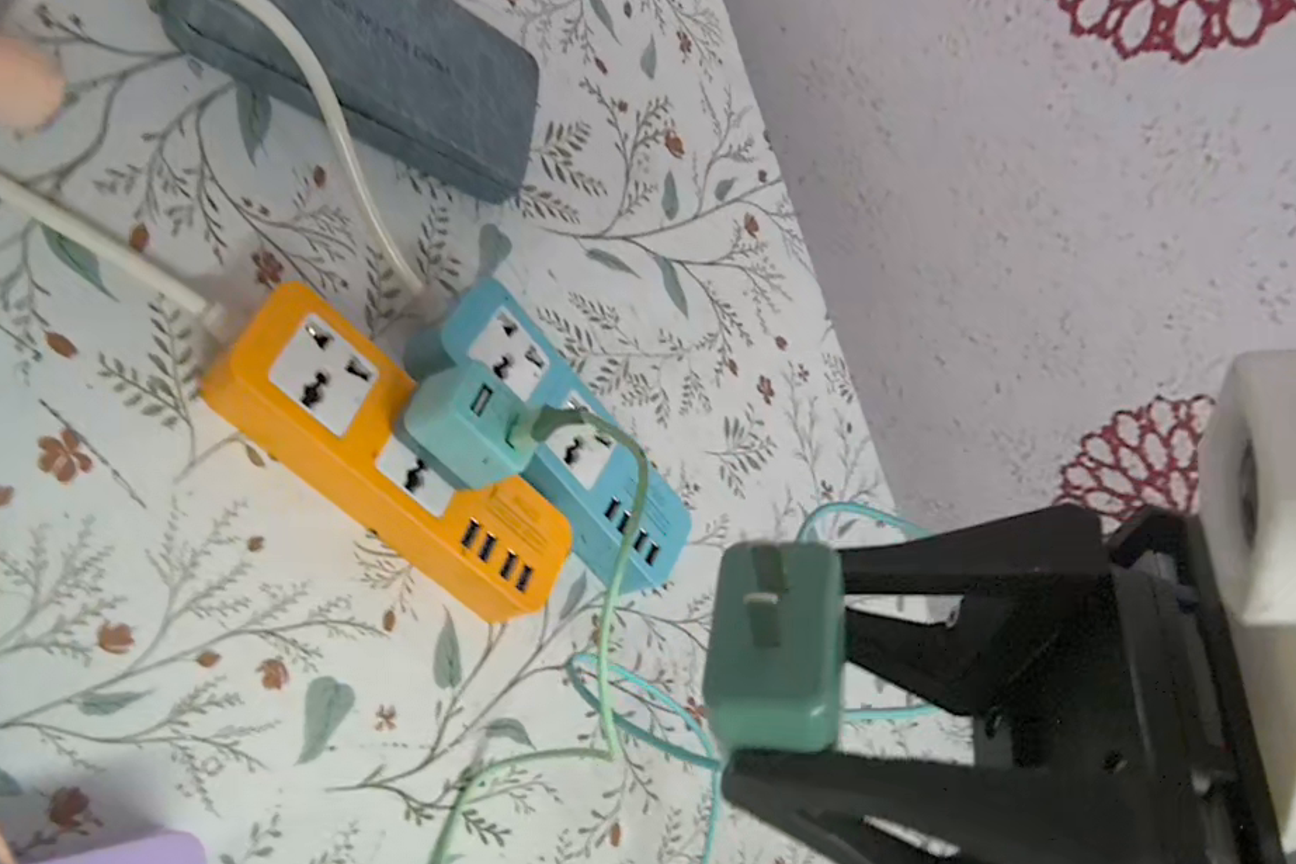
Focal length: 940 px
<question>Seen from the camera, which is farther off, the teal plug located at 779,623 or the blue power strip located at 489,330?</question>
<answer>The blue power strip.</answer>
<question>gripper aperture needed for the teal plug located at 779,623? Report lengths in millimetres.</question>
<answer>28 millimetres.</answer>
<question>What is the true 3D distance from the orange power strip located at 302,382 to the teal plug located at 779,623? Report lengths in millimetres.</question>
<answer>228 millimetres.</answer>
